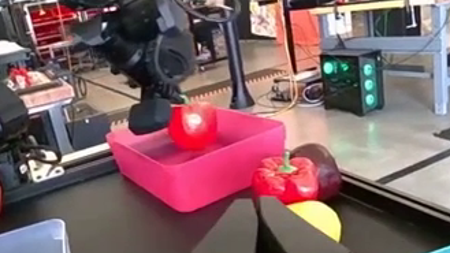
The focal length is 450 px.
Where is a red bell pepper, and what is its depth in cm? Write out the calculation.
Pixel: (285, 175)
Endpoints: (253, 184), (316, 172)
Size in the image = √((316 - 253)² + (184 - 172)²) = 64 px
Physical size ≈ 6.5 cm
Depth = focal length × physical size / size in the image = 450 × 6.5 / 64 = 45.7 cm
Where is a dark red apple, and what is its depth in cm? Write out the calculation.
Pixel: (312, 149)
Endpoints: (303, 144), (337, 194)
Size in the image = √((337 - 303)² + (194 - 144)²) = 60 px
Physical size ≈ 6.7 cm
Depth = focal length × physical size / size in the image = 450 × 6.7 / 60 = 50.2 cm
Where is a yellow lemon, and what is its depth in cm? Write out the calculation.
Pixel: (328, 218)
Endpoints: (302, 202), (341, 231)
Size in the image = √((341 - 302)² + (231 - 202)²) = 49 px
Physical size ≈ 4.3 cm
Depth = focal length × physical size / size in the image = 450 × 4.3 / 49 = 39.5 cm
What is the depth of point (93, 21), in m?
0.57
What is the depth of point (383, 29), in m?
3.75
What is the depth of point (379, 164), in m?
2.61
